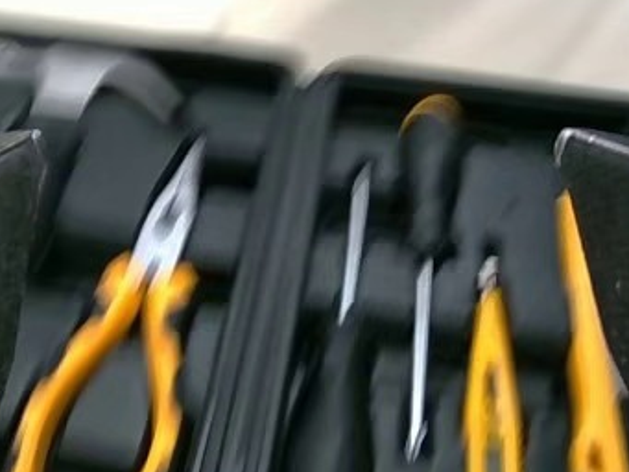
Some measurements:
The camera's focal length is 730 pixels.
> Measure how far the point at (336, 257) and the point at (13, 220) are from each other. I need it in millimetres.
173 mm
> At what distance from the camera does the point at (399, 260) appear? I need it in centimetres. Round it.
25 cm
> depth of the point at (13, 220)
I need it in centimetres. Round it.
8 cm
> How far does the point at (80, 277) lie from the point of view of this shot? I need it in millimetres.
245 mm
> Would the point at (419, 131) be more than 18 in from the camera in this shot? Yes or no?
no
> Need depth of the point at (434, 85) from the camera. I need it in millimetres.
282 mm
